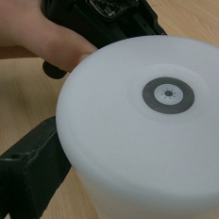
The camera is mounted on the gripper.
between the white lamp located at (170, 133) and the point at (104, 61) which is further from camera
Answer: the point at (104, 61)
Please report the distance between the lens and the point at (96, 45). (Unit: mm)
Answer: about 130 mm
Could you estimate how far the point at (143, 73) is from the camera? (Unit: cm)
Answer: about 7.7 cm
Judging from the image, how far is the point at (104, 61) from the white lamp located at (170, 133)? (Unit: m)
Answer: about 0.041 m
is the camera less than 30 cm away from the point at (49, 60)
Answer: yes
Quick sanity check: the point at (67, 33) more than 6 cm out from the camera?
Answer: yes
